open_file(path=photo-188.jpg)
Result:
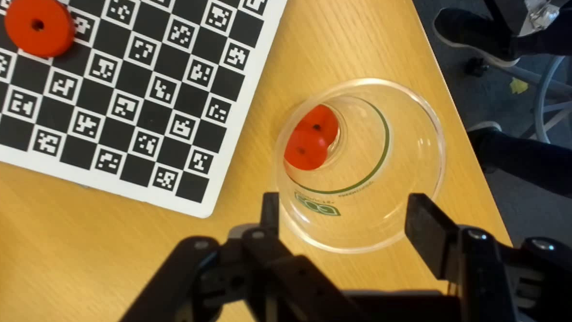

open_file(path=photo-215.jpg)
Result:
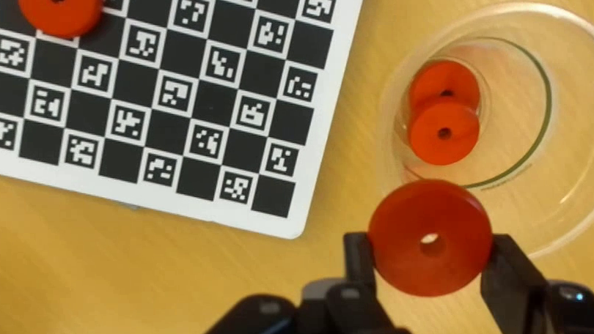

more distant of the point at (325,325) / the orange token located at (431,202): the orange token located at (431,202)
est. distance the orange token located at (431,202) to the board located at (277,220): 146 mm
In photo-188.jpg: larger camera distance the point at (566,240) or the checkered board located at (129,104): the point at (566,240)
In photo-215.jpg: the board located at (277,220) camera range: 288 mm
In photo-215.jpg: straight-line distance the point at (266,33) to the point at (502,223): 170 mm
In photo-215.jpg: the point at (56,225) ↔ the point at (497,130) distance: 255 mm
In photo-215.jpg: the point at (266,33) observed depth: 273 mm
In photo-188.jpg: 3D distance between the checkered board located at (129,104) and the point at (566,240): 2005 mm
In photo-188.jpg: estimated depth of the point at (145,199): 256 mm
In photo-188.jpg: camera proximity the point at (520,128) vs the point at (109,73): the point at (109,73)
